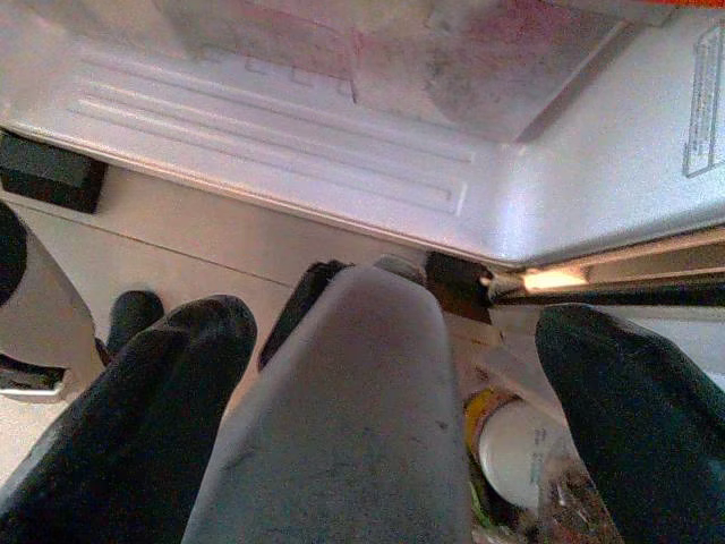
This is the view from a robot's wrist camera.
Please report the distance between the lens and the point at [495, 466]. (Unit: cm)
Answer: About 35.2 centimeters
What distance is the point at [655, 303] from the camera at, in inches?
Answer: About 8.1 inches
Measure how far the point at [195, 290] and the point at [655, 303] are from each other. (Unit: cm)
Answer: About 50.7 centimeters
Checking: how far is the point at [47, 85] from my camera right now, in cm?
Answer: About 44.6 centimeters
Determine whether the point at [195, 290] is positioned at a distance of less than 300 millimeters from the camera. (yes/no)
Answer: No
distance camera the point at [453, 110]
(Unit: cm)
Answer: About 39.1 centimeters
